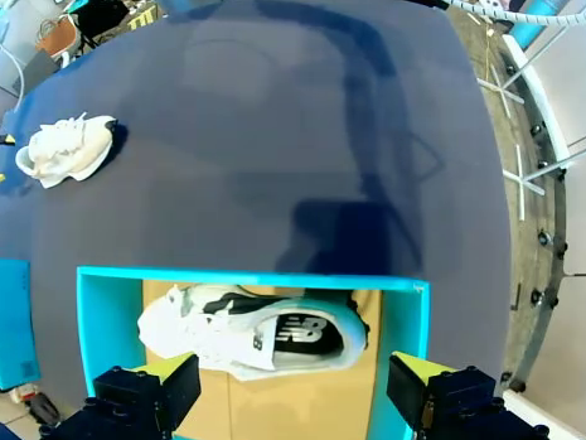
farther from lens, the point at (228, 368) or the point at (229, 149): The point at (229, 149).
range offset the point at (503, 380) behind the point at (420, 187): 53.7 cm.
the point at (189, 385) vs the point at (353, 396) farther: The point at (353, 396).
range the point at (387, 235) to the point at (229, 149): 26.4 cm.
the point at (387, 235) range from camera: 35.1 cm.
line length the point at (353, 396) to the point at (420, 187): 31.8 cm.
